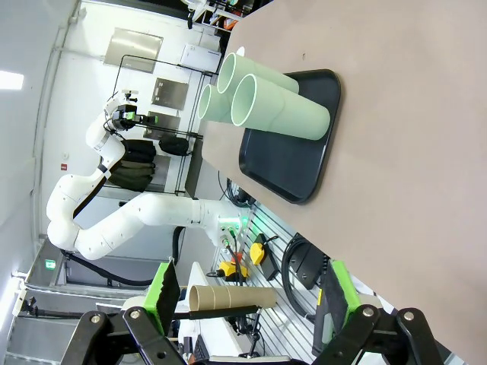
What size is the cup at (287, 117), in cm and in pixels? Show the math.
Physical size ≈ 17.3 cm
Endpoints: (234, 95), (325, 133)
Apparent size = √((325 - 234)² + (133 - 95)²) = 99 px
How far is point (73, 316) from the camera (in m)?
0.50
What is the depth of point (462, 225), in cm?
24.1
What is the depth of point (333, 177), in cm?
44.7
